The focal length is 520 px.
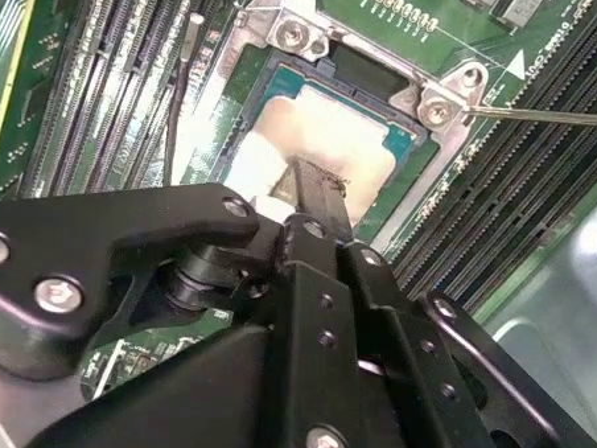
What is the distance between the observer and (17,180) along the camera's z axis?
0.15m

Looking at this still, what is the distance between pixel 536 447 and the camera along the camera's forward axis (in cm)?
9.7

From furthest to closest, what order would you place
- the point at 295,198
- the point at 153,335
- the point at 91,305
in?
1. the point at 153,335
2. the point at 295,198
3. the point at 91,305

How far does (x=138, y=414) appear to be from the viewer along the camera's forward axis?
61mm

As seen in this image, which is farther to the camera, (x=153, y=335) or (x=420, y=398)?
(x=153, y=335)

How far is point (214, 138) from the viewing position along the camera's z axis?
0.16 metres

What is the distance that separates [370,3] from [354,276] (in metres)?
0.07

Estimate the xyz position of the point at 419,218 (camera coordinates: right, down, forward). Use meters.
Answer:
(0.040, -0.002, 0.175)

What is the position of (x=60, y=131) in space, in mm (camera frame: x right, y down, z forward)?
(-72, -28, 153)

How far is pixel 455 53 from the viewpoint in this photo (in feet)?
0.49

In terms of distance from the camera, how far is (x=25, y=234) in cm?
7.3

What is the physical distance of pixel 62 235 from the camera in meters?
0.08

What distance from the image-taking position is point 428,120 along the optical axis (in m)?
0.15

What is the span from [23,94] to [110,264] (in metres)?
0.07

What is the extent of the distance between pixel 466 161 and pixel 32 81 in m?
0.13

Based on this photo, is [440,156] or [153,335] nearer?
[440,156]

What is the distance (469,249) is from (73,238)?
13.9 centimetres

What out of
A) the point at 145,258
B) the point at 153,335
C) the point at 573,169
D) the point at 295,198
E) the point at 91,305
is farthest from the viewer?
the point at 153,335

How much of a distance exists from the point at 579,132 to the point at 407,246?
62 mm

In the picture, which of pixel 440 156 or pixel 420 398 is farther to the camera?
pixel 440 156

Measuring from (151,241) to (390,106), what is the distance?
90 mm

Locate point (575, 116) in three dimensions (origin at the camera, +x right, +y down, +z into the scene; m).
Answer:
(0.060, -0.023, 0.116)

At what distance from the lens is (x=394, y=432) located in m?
0.08
